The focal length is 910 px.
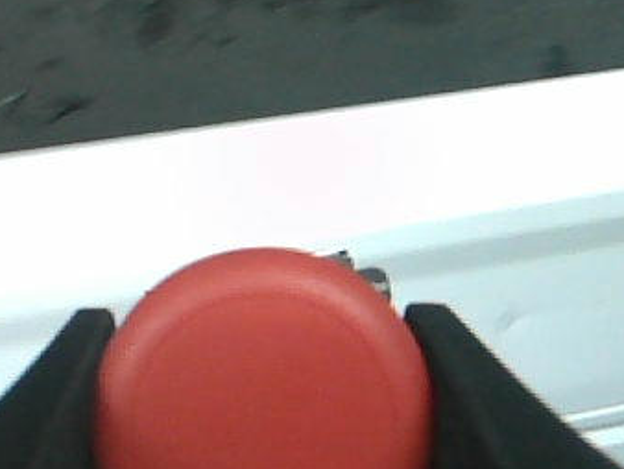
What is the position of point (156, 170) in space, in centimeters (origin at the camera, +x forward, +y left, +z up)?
(34.5, 5.9, 2.4)

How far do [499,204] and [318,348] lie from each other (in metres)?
0.258

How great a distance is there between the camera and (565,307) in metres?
0.430

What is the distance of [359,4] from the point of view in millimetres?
461

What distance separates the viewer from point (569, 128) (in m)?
0.373

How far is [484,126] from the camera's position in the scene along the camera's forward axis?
368mm

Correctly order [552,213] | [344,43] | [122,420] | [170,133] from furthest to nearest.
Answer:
[344,43]
[170,133]
[552,213]
[122,420]

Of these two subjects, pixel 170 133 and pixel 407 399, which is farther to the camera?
pixel 170 133

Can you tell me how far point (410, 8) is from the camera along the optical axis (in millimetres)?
461

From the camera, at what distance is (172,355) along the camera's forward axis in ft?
0.320

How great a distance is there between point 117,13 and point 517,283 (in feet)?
0.757

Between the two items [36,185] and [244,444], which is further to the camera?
[36,185]

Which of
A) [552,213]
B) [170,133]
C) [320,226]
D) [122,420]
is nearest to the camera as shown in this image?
[122,420]

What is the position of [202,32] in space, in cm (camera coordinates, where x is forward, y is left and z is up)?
(44.0, 5.4, 9.9)

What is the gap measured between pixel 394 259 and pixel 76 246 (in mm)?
120

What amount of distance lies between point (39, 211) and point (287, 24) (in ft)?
0.567

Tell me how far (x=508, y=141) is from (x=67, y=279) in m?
0.177

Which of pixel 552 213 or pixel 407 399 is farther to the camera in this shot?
pixel 552 213

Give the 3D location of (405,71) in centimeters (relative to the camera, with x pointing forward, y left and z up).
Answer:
(42.8, -4.4, 7.7)

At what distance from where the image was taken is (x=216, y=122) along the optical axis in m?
0.398

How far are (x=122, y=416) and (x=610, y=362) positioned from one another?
0.425 meters

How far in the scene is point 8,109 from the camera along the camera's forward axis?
1.299 ft

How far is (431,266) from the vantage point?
37.1 centimetres
